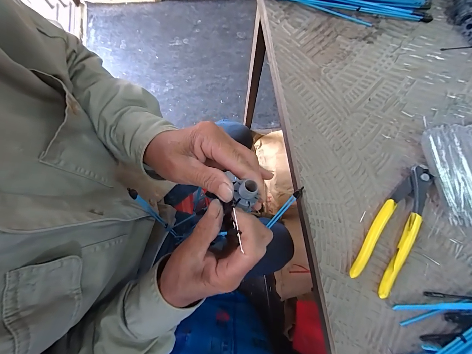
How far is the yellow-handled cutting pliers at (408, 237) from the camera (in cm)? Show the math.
Edges: (433, 178), (377, 291)
Real span parallel to the image plane ≈ 15.2 cm
Apparent span = √((433 - 377)² + (291 - 178)²) = 126 px
Focal length ≈ 220 px
Depth = focal length × real span / apparent span = 220 × 15.2 / 126 = 26.5 cm
